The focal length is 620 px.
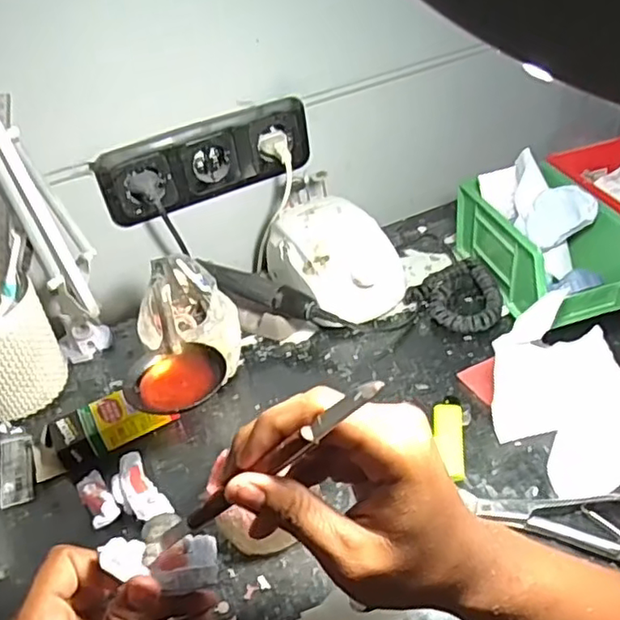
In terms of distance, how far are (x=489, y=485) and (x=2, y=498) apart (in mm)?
378

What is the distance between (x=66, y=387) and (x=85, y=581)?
11.11 inches

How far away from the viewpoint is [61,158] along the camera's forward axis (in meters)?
0.569

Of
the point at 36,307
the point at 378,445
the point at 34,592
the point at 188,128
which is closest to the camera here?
the point at 378,445

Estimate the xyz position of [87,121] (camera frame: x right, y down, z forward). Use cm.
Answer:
(-20.4, -17.2, 56.6)

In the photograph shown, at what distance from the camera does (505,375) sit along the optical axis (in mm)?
475

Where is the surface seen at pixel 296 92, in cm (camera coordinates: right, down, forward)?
(-1.4, -22.2, 63.2)

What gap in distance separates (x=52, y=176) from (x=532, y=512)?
49.7cm

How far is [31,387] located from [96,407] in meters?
0.066

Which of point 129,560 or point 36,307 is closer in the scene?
point 129,560

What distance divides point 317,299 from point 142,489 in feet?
0.773

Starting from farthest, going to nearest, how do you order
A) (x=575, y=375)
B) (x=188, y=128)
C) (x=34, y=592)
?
(x=188, y=128) > (x=575, y=375) > (x=34, y=592)

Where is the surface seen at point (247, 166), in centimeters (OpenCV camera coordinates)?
(-6.6, -15.1, 64.8)

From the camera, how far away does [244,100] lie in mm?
615

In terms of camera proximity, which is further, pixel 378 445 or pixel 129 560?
pixel 129 560

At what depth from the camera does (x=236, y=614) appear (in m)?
0.403

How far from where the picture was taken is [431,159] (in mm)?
749

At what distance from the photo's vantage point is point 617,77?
214 millimetres

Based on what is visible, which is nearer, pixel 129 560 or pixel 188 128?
pixel 129 560

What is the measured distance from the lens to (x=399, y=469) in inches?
10.64

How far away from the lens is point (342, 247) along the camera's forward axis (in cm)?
59.4

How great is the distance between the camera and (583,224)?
56.1 cm
